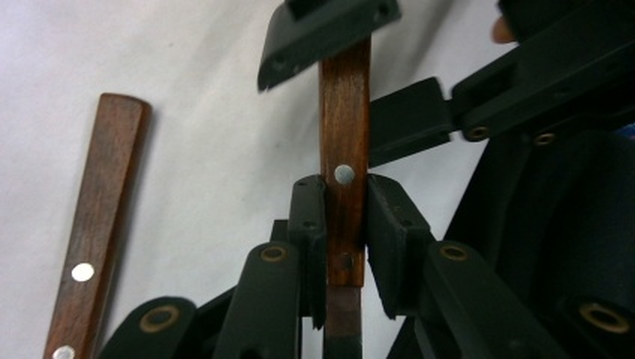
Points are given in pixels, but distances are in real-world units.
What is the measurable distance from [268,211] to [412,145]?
0.204ft

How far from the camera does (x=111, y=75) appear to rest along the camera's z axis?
119 mm

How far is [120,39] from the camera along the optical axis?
0.395 ft

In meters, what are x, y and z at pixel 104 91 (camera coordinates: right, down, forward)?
(-0.078, -0.032, 0.118)

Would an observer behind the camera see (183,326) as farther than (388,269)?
No

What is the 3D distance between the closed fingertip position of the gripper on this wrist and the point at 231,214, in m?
0.047

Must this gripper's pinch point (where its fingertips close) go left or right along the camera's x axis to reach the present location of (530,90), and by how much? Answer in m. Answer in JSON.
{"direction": "right", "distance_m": 0.050}

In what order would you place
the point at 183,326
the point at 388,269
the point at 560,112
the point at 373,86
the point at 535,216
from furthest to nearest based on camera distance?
the point at 535,216
the point at 373,86
the point at 560,112
the point at 388,269
the point at 183,326

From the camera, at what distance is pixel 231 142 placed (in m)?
0.130

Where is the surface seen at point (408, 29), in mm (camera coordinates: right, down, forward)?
(43, -72, 153)

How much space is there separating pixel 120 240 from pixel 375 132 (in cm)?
9.9

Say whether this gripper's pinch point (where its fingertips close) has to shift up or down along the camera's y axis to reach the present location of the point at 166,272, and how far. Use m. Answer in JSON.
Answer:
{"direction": "down", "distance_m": 0.028}

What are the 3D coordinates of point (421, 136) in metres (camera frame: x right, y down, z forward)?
(0.033, -0.014, 0.103)

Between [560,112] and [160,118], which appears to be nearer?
[560,112]

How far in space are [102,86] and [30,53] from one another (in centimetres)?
2.4

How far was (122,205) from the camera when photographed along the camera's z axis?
11.2cm

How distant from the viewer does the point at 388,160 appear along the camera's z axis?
114 millimetres

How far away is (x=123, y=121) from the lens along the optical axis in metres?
0.111

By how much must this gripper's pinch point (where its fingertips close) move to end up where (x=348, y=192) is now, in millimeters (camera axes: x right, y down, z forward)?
(-1, -4, -27)

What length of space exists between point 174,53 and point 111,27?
2.3 centimetres

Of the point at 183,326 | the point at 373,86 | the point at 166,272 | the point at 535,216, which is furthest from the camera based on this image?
the point at 535,216

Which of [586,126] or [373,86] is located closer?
[586,126]

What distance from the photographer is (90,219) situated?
10.8 centimetres

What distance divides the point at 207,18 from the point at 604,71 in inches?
5.18

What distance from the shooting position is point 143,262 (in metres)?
0.120

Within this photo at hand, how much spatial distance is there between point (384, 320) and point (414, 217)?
0.091m

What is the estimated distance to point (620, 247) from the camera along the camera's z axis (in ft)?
0.629
